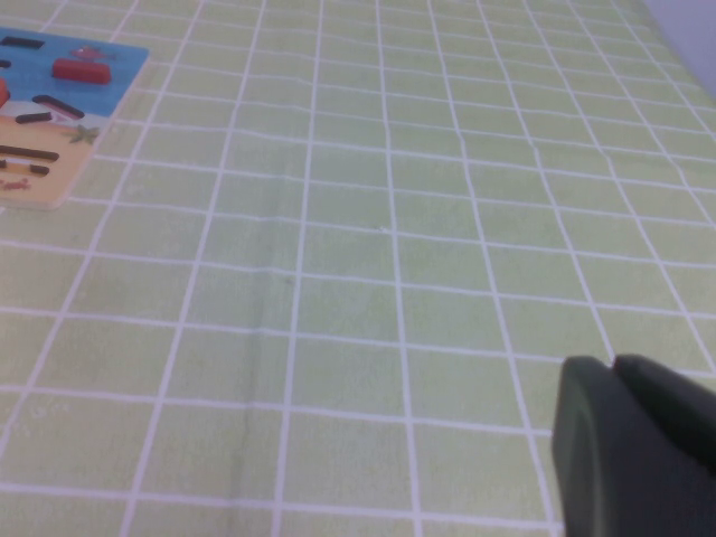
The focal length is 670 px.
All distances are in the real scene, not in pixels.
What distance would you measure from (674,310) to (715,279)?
43 mm

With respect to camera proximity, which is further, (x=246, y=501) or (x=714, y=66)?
(x=714, y=66)

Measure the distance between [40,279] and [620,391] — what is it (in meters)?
0.261

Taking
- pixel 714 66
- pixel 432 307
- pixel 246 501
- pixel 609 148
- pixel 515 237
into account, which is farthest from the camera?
pixel 714 66

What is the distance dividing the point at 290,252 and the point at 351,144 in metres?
0.110

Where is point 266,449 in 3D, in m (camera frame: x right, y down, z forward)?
(-0.029, 0.062, 0.243)

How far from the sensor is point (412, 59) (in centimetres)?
50.9

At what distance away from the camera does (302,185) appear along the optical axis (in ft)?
1.212

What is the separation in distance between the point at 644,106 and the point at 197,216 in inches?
13.67

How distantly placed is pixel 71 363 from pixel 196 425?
57 mm

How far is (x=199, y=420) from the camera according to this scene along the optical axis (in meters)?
0.249

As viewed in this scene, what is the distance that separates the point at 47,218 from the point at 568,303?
0.250 metres

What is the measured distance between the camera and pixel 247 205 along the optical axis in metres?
0.350

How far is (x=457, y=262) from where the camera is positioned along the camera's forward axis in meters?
0.336

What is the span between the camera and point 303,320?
0.293m

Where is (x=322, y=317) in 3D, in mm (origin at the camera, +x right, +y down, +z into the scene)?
(-12, 18, 296)

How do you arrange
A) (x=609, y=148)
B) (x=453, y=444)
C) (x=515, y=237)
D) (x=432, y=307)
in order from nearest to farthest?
(x=453, y=444)
(x=432, y=307)
(x=515, y=237)
(x=609, y=148)

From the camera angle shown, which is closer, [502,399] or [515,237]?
[502,399]

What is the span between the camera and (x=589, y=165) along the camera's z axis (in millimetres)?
425

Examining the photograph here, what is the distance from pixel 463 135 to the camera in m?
0.433

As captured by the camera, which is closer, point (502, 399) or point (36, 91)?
point (502, 399)

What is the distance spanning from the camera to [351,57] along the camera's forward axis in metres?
0.499

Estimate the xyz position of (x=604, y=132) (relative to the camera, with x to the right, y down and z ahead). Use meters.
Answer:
(0.173, -0.098, 0.461)
